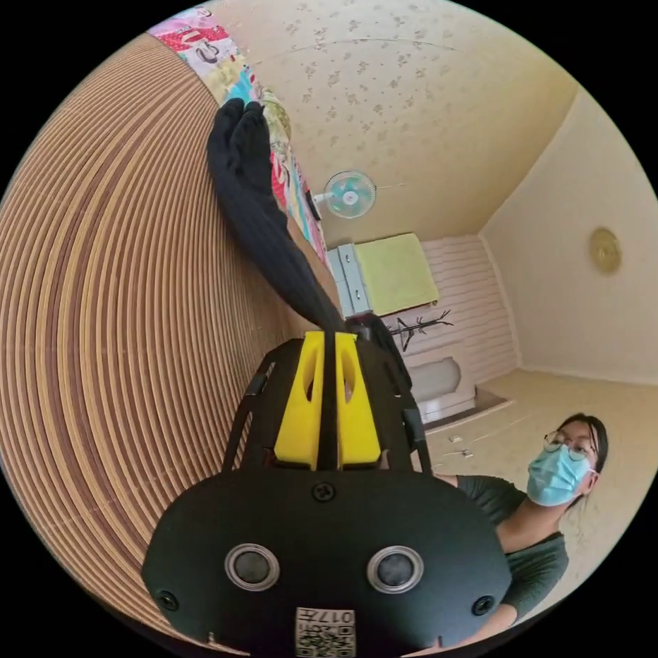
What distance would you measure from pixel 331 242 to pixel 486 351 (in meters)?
2.79

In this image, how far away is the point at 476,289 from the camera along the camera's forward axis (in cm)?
257.3

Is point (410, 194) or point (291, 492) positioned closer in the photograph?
point (291, 492)

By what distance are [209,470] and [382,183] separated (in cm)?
207.9

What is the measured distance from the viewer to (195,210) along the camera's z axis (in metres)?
0.20

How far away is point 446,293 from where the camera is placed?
2.61 m

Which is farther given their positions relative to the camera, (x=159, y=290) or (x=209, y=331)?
(x=209, y=331)

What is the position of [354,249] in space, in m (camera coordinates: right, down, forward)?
(0.310, -0.982, 2.345)

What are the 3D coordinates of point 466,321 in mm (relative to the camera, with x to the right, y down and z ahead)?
(2042, -131, 2551)

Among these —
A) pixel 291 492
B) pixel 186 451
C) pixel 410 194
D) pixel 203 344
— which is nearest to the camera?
pixel 291 492

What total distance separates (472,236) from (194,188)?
382.9cm

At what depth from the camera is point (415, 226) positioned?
2285 millimetres

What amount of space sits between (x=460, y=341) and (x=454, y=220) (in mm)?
1733

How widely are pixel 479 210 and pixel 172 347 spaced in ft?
10.70

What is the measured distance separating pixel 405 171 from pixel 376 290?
1.37 meters

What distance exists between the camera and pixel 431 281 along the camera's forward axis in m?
2.30

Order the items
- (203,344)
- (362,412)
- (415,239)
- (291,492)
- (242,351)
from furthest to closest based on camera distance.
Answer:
1. (415,239)
2. (242,351)
3. (203,344)
4. (362,412)
5. (291,492)

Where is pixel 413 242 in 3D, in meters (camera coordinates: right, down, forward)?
(1.118, -1.152, 2.381)

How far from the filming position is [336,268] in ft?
7.70

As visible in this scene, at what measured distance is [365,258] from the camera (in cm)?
241.3

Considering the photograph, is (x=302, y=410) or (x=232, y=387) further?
(x=232, y=387)

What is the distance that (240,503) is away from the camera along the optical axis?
0.04 metres

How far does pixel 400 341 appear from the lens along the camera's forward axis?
8.280 ft
